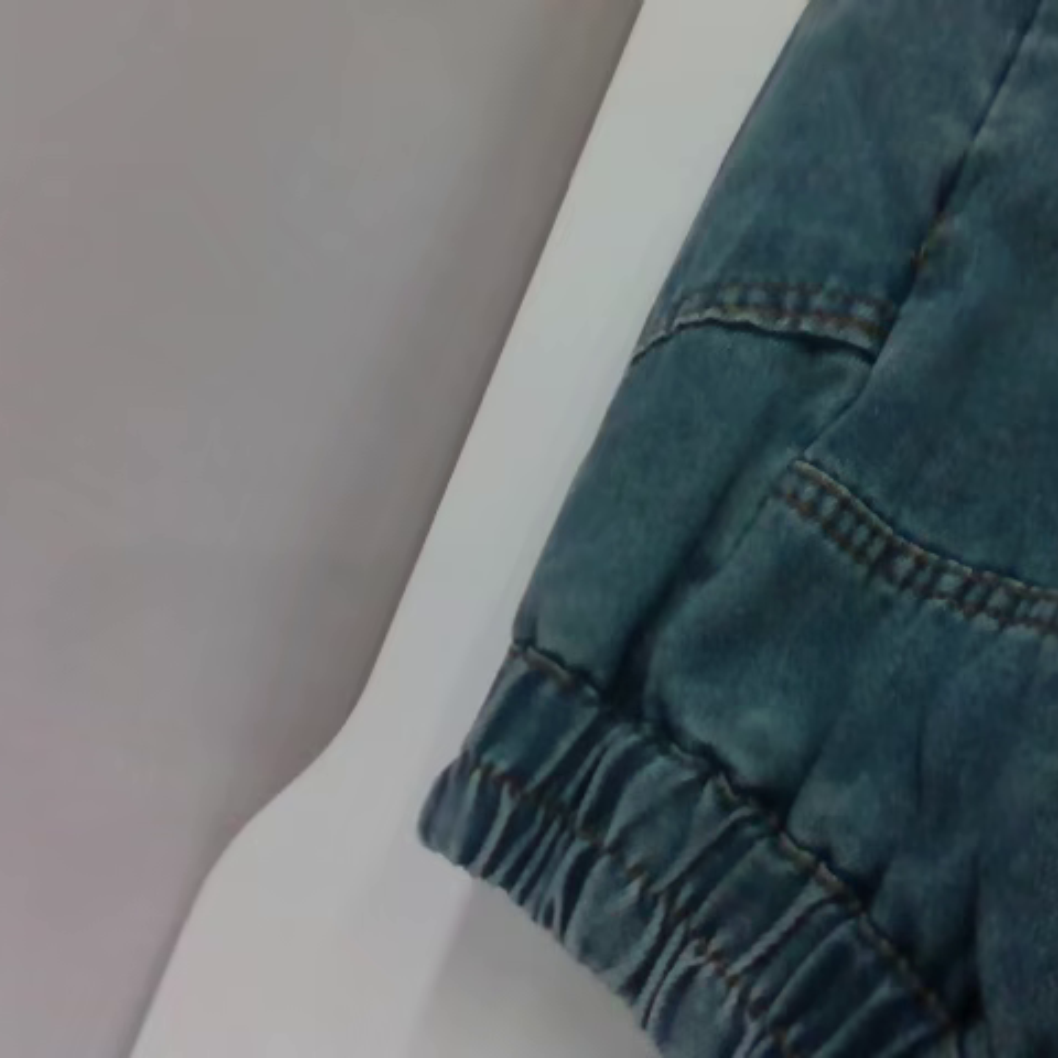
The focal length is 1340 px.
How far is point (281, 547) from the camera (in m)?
0.33
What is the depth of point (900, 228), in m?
0.30
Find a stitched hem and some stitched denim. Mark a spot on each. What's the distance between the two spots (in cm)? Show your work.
Stitched hem: at (569, 805), depth ≈ 26.0 cm
Stitched denim: at (891, 737), depth ≈ 25.8 cm
Gap in the image plane ≈ 6.3 cm
Depth gap = 26.0 − 25.8 = 0.2 cm
Total distance = √(gap in the image plane² + depth gap²) = √(6.3² + 0.2²) = 6.3 cm
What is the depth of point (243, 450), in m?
0.31
